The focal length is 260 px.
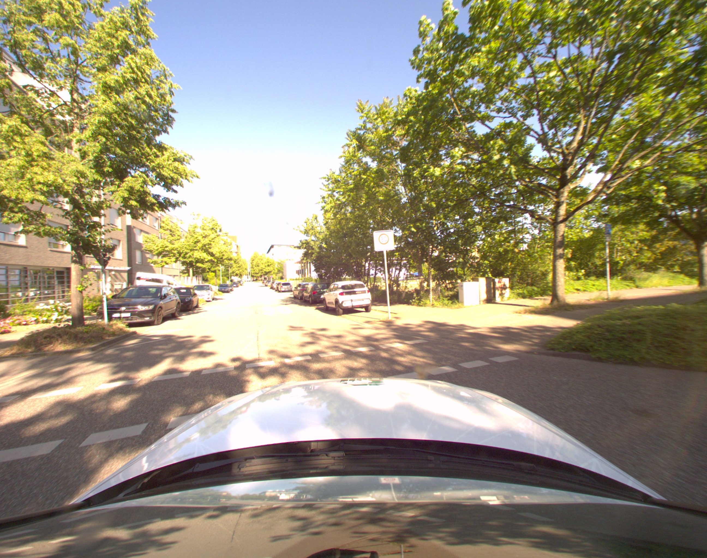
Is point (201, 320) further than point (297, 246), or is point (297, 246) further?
point (297, 246)

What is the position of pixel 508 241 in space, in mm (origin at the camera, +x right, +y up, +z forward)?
(7420, 1765, 13119)

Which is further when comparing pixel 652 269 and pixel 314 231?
pixel 314 231

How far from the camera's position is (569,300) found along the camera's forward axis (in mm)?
9634

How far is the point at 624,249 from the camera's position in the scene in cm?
1970

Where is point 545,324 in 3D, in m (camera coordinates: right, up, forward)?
(5.04, -1.25, 7.11)

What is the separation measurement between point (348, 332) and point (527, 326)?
190 inches

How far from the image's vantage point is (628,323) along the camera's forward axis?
4952 mm

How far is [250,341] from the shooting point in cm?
709

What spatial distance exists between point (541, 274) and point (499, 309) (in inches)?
204

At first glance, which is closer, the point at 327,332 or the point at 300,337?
the point at 300,337

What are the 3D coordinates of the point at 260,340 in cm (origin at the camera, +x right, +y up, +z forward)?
(-264, -168, 713)

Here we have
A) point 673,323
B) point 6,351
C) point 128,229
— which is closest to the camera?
point 673,323

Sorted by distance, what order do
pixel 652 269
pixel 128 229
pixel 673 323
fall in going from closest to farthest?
pixel 673 323 → pixel 652 269 → pixel 128 229

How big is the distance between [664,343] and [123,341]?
12440 mm

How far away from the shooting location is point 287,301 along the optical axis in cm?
2179

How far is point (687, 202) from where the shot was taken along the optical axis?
42.7ft

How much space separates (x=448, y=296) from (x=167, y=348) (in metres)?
10.3

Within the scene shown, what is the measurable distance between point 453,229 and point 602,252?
15.4m

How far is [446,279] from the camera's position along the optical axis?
13366 mm

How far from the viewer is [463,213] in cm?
1232

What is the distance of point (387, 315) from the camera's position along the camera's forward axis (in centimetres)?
1044

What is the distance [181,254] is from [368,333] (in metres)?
19.7
